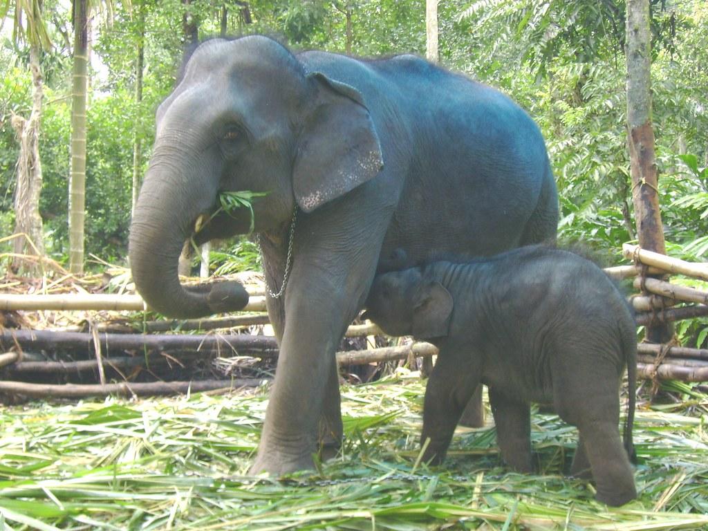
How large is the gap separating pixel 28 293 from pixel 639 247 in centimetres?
489

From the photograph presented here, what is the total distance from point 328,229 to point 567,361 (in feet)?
3.92

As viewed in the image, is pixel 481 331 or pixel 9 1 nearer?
pixel 481 331

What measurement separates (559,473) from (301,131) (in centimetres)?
205

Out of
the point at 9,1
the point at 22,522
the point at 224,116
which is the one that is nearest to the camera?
the point at 22,522

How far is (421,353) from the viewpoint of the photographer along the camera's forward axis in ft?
21.9

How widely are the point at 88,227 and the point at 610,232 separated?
13436mm

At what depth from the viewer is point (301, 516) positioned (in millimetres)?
3086

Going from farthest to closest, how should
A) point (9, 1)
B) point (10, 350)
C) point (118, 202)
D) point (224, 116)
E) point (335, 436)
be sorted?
point (118, 202)
point (9, 1)
point (10, 350)
point (335, 436)
point (224, 116)

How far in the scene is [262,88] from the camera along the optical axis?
12.3 feet

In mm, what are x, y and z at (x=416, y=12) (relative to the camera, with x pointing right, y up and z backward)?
(1175, 4758, -16281)

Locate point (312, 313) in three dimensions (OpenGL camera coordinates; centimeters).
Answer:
(-18, -21, -379)

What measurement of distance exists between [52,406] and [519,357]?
12.1 feet

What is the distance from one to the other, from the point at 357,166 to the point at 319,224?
0.32 metres

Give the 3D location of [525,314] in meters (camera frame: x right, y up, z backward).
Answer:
(0.77, -0.22, -3.88)

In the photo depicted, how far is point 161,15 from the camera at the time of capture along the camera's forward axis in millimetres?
12211

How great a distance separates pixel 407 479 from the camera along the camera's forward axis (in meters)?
3.71

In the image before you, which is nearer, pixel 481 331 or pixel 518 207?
pixel 481 331

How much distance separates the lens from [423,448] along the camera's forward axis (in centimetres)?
395

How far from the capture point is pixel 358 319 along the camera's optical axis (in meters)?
7.07

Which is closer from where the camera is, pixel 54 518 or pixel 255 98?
pixel 54 518

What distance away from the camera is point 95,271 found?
16.1m

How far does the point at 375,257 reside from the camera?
4027 mm
